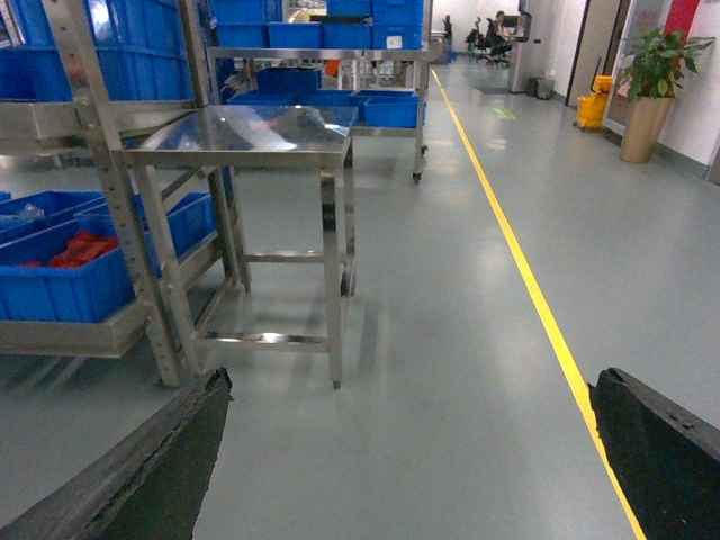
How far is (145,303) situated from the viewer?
1.29m

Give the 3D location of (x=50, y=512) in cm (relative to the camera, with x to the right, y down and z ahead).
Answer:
(-4.3, 3.2, 6.2)

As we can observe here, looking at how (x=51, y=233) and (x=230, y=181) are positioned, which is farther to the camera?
(x=230, y=181)

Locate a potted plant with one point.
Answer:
[653,79]

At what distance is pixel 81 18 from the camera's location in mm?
947

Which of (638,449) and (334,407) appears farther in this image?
(334,407)

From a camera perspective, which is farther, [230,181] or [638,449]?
[230,181]

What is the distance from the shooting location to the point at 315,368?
5.148 ft

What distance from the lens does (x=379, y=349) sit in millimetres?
1666

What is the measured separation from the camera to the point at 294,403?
1.43 m

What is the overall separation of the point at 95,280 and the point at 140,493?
1.30 m

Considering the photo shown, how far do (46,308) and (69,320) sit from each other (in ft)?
0.21

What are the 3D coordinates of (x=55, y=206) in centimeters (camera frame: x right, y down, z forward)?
(-139.9, -33.0, 202.5)

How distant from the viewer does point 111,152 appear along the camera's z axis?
3.500ft

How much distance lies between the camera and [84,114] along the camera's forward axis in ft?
3.33

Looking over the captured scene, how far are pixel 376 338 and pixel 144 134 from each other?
40.16 inches

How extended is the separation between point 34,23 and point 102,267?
0.74 meters

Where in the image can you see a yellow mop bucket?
(593,100)

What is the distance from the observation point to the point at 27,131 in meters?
0.91
